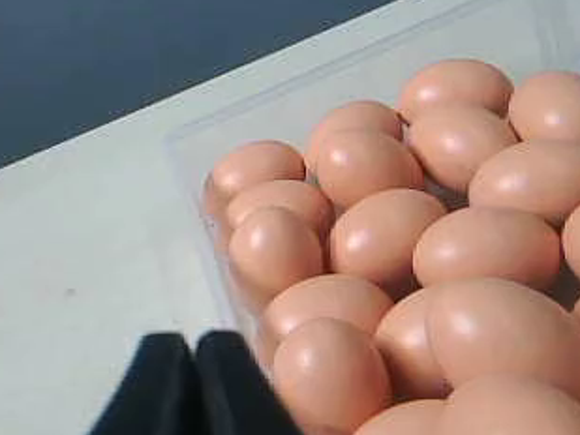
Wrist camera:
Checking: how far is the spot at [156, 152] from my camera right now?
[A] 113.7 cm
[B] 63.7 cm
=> B
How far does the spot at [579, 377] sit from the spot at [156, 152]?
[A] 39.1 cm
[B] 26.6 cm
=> A
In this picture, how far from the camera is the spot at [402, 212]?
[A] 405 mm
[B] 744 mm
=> A
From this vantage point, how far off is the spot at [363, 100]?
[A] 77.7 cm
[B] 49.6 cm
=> B
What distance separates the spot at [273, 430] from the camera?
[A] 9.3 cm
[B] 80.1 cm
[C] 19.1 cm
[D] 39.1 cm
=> A
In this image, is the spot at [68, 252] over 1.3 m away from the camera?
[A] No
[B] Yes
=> A
